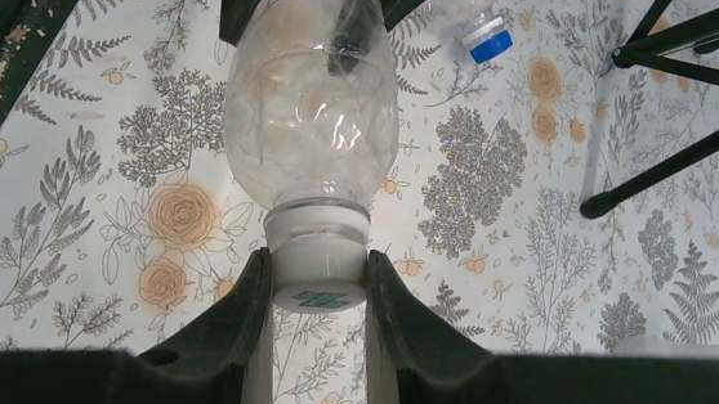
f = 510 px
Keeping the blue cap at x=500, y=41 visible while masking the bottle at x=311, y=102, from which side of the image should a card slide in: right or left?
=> left
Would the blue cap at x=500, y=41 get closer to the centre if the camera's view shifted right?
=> yes
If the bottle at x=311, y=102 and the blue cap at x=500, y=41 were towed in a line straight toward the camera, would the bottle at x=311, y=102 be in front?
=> yes
